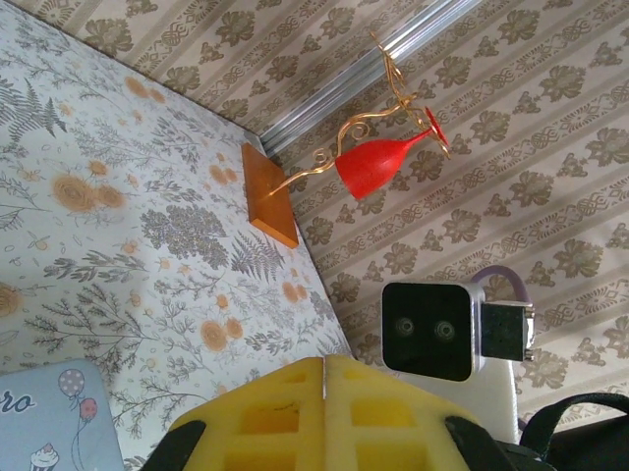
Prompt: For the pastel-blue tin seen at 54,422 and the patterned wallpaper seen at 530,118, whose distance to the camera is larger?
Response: The patterned wallpaper.

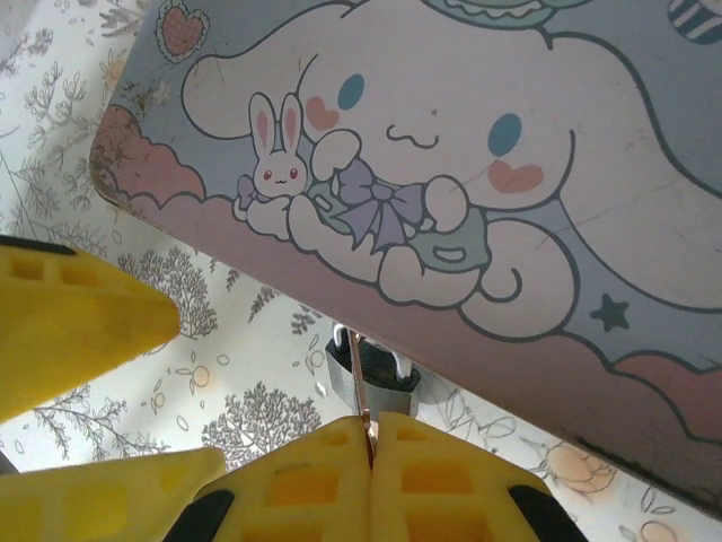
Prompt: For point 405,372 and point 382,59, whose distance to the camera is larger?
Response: Point 405,372.

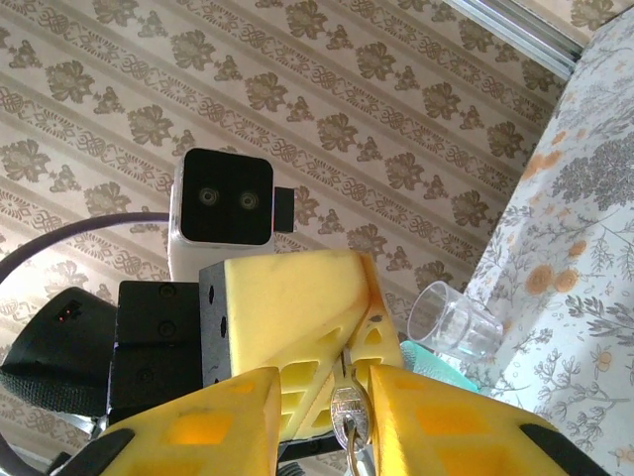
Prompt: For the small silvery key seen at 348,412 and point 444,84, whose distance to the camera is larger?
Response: Point 444,84.

